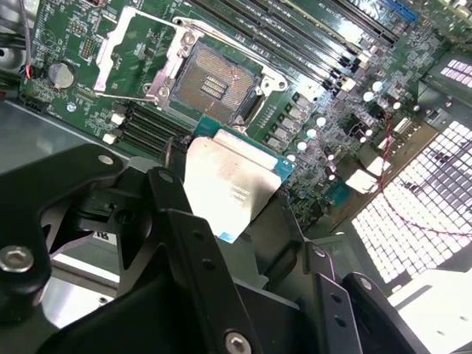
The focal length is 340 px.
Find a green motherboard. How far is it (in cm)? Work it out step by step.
Location: (305, 76)
Opposite edges: (46, 112), (416, 112)
Span in the image = 416 - 46 = 370 px
Actual span: about 31.6 cm
Distance from the camera = focal length * actual span / span in the image = 340 * 31.6 / 370 = 29.0 cm
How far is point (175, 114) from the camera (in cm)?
29.0
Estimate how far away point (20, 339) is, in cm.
6.0
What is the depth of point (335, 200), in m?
0.332
